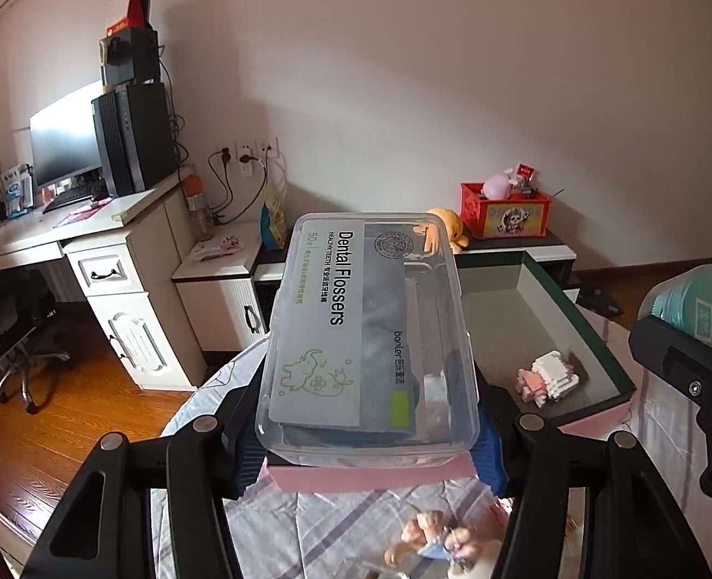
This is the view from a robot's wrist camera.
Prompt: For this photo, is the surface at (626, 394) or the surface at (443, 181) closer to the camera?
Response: surface at (626, 394)

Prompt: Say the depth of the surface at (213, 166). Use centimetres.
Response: 120.0

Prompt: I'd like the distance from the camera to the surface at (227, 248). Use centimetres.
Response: 113.2

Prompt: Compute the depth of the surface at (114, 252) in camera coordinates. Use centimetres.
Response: 80.4

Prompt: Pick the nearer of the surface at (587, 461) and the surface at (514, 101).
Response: surface at (587, 461)

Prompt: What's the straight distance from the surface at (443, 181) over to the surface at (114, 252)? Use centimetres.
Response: 122.5

